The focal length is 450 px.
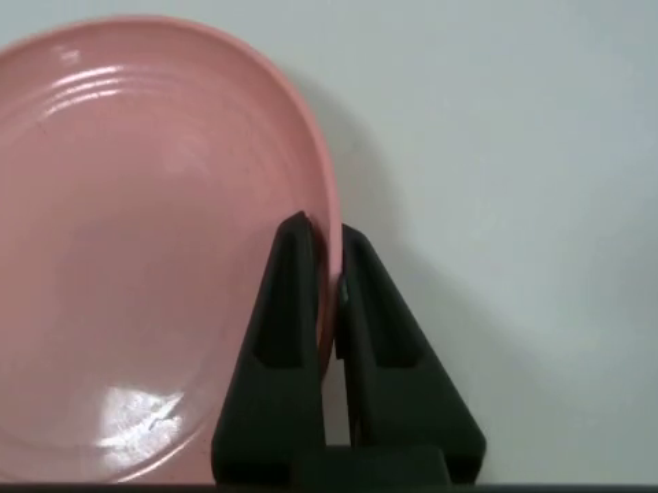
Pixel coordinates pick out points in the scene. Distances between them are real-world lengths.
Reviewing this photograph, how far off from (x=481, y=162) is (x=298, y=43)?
75mm

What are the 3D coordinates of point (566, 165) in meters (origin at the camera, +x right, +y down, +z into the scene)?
(0.067, -0.023, 0.132)

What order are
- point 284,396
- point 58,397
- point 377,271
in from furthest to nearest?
point 58,397 → point 377,271 → point 284,396

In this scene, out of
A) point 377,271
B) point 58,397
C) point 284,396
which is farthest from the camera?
point 58,397

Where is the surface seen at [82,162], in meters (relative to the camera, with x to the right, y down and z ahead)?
(-0.087, -0.030, 0.150)

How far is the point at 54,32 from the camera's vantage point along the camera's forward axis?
145 mm

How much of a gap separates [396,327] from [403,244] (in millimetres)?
43

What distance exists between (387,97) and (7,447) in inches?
6.15

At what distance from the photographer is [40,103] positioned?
0.15 metres

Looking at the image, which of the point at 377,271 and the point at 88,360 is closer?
the point at 377,271

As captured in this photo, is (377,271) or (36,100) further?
(36,100)

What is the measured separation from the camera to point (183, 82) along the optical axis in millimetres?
149

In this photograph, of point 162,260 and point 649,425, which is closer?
point 649,425

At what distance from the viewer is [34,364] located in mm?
130

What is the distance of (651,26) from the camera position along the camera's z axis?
144 millimetres

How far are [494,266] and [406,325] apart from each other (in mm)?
47

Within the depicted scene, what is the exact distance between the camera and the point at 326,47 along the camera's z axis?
6.05 inches

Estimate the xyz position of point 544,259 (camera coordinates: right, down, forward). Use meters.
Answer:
(0.057, 0.003, 0.124)

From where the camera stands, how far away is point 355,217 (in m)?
0.13

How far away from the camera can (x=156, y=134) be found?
0.15 metres

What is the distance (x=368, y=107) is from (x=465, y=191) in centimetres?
4.1

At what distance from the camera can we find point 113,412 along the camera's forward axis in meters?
0.12

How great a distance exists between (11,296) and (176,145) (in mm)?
73
